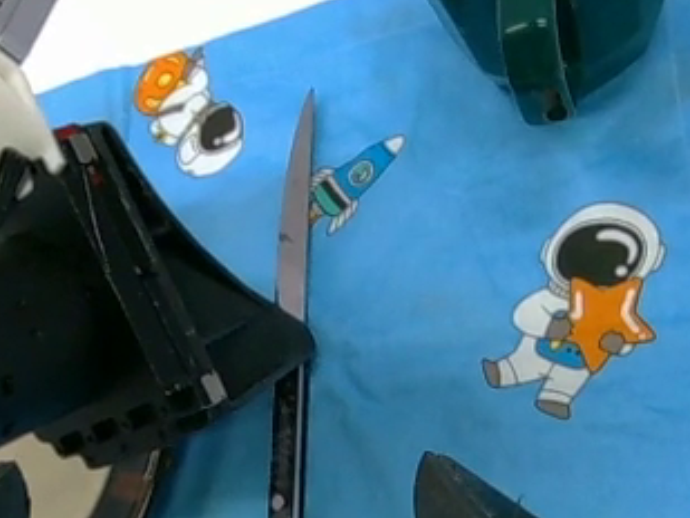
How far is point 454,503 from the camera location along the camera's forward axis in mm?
122

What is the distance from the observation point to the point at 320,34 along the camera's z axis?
415mm

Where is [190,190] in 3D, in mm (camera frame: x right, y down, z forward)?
(-71, -31, 409)

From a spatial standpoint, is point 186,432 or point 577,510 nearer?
point 186,432

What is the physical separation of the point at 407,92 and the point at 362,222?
0.060m

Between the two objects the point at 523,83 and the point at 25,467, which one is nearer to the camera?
the point at 523,83

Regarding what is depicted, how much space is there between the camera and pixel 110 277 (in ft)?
0.789

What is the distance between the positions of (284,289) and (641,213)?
0.449ft

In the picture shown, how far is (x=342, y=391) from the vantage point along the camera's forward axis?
337 mm

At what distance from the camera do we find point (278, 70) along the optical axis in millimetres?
417

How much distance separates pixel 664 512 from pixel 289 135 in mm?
219

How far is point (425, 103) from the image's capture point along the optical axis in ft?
1.234

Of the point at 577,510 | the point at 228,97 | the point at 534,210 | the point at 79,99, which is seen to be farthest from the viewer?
the point at 79,99

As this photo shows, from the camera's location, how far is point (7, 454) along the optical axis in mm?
380

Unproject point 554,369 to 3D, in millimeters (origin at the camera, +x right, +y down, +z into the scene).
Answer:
(71, 38, 309)

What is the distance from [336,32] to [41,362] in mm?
236

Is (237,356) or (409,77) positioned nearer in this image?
(237,356)

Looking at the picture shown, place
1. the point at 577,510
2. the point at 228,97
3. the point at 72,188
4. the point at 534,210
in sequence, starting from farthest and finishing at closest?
1. the point at 228,97
2. the point at 534,210
3. the point at 577,510
4. the point at 72,188

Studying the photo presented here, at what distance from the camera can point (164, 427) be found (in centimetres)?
25.5

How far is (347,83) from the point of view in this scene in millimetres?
397

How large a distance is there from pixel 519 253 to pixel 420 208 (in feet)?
0.148

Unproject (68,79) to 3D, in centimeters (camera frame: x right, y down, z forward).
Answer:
(-15.0, -9.7, 47.8)

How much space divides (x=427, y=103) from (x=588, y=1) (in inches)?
3.72
